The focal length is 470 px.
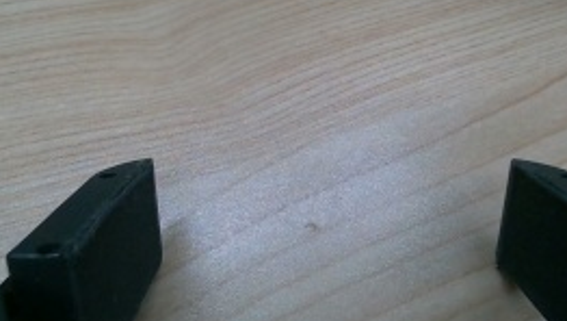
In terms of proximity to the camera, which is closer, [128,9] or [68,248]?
[68,248]

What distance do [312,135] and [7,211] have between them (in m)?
0.08

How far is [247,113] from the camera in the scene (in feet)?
0.42

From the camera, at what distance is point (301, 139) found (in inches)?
4.89

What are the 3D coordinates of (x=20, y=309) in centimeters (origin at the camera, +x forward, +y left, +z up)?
(6.6, 3.7, -2.1)

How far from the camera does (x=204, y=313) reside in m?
0.10

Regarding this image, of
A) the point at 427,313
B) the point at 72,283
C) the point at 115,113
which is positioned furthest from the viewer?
the point at 115,113

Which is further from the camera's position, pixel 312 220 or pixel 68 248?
pixel 312 220

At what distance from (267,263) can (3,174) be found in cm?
7.2

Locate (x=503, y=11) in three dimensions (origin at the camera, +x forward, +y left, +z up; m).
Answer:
(0.144, -0.068, 0.046)

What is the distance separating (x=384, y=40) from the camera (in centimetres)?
13.9

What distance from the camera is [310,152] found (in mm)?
122

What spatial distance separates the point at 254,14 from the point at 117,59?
0.04 m

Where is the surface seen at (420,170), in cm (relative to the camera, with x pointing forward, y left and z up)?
(12.0, -3.5, -0.2)

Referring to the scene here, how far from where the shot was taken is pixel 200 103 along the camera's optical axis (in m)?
0.13

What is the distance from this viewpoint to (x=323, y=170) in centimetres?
12.0

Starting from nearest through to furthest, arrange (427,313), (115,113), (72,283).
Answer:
(72,283) < (427,313) < (115,113)

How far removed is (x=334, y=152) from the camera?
0.12 meters

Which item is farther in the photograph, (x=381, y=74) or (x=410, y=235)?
(x=381, y=74)

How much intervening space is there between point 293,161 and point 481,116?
53 millimetres

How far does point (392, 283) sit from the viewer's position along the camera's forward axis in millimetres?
108

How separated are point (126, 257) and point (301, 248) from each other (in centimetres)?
4.4
